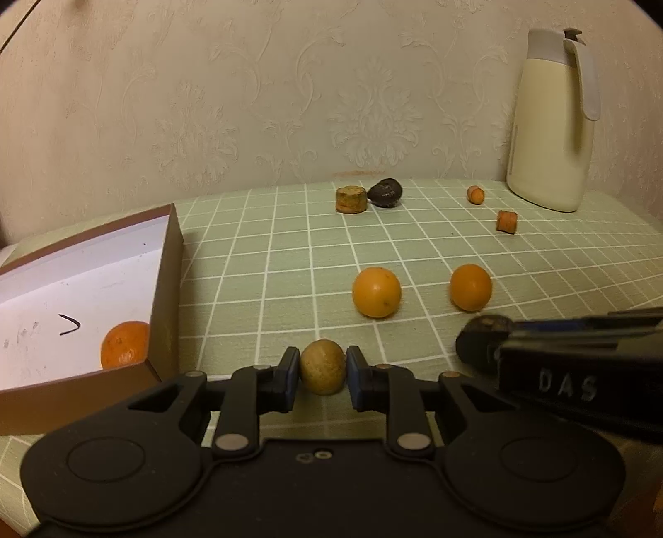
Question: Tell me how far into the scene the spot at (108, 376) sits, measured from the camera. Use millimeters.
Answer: 113 millimeters.

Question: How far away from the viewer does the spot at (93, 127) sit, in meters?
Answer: 0.339 meters.

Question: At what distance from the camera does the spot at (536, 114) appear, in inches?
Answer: 11.8 inches.

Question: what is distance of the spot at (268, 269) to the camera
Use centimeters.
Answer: 25.5 centimeters.

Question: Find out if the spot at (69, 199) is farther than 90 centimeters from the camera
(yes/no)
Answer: No.

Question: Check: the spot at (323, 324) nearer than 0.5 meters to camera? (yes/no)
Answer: Yes.

